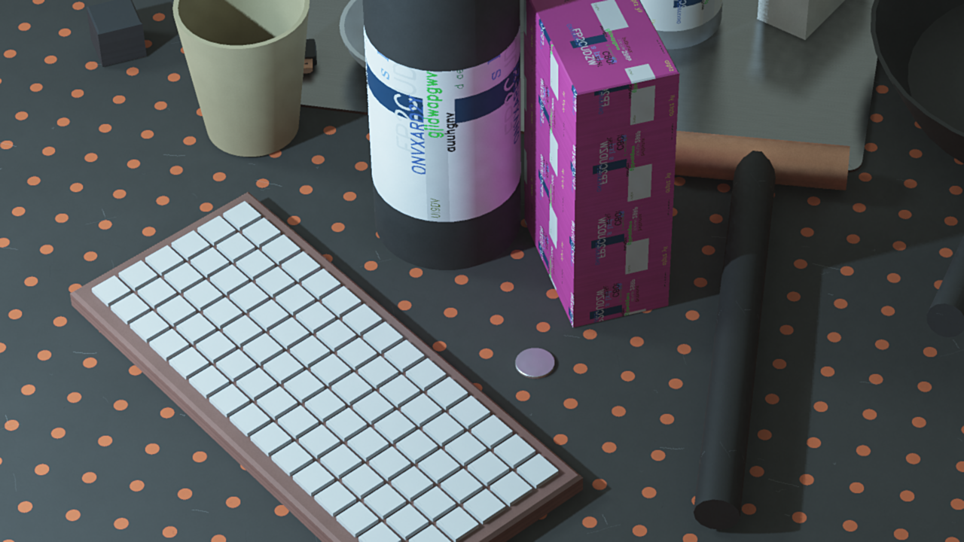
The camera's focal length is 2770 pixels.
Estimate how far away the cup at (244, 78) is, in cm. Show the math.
Real size ≈ 6.6 cm
Edges: (192, 78), (302, 78)
Apparent size = 302 - 192 = 110 px
Depth = focal length · real size / apparent size = 2770 · 6.6 / 110 = 166.2 cm
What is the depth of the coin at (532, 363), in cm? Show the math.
Real size ≈ 2.2 cm
Edges: (515, 363), (554, 363)
Apparent size = 554 - 515 = 39 px
Depth = focal length · real size / apparent size = 2770 · 2.2 / 39 = 156.3 cm
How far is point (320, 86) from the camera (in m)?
1.752
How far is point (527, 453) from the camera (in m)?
1.514
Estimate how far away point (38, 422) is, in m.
1.557
